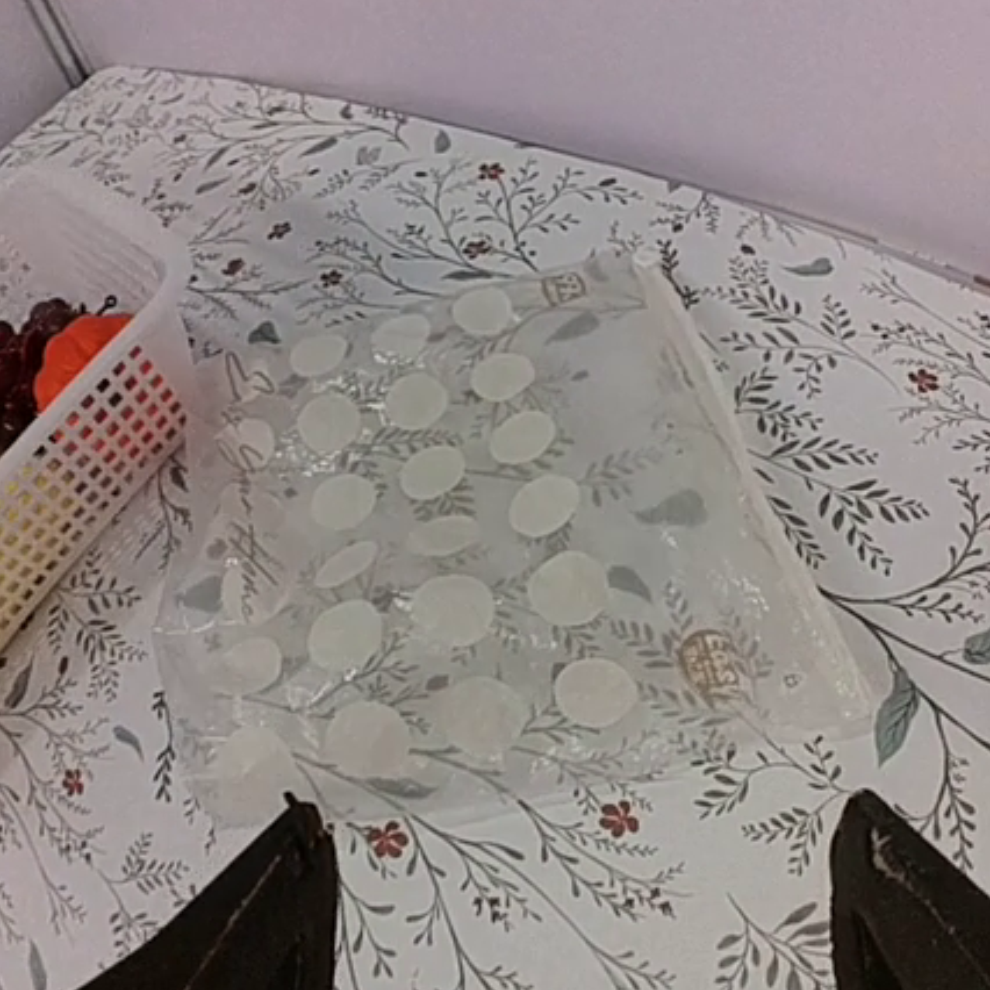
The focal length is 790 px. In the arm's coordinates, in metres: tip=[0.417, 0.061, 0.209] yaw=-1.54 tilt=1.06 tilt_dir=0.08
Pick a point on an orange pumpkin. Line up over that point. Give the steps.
Orange pumpkin: pixel (73, 347)
Going straight down, the gripper lands at: (633, 892)
Offset right in the image: about -0.263 m
Offset up in the image: about 0.227 m
Image right, in the arm's axes = (cos(yaw), sin(yaw)) = (cos(-1.54), sin(-1.54)) = (0.031, -1.000)
Image up, in the arm's axes = (-sin(yaw), cos(yaw)) = (1.000, 0.031)
Move = offset right * image right + offset up * image up = -0.263 * (0.031, -1.000) + 0.227 * (1.000, 0.031) = (0.219, 0.270) m
Goal = tip + move = (0.417, 0.061) + (0.219, 0.270) = (0.636, 0.331) m
Length of the move = sqrt(0.219^2 + 0.270^2) = 0.348 m
Already lined up (within 0.02 m)? 0.348 >= 0.02, so no
